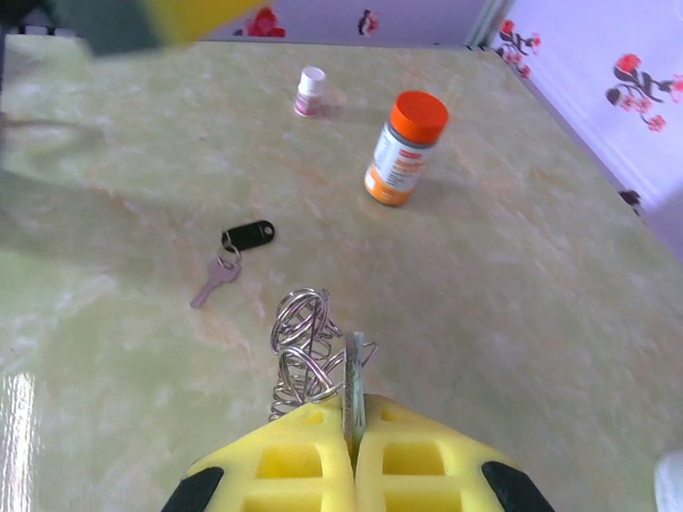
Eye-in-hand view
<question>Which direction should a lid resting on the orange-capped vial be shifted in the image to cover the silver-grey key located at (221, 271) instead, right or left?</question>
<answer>left</answer>
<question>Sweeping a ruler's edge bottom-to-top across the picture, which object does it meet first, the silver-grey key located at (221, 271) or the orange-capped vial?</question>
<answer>the silver-grey key</answer>
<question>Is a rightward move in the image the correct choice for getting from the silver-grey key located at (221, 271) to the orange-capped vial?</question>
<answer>yes</answer>
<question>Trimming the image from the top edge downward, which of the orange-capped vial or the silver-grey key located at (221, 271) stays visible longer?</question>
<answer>the silver-grey key</answer>
